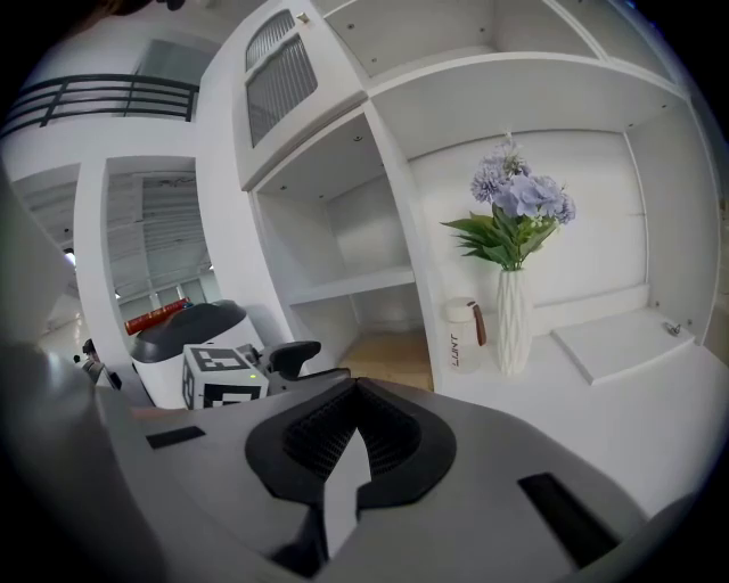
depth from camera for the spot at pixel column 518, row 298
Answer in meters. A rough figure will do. 0.23 m
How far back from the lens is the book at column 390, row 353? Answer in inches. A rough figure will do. 15 in
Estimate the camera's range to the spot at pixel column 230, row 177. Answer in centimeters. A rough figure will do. 67 cm
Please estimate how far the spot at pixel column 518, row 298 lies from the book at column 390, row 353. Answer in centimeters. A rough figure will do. 29 cm
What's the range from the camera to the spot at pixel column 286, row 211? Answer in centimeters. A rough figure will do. 36 cm
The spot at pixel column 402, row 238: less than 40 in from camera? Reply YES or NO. YES
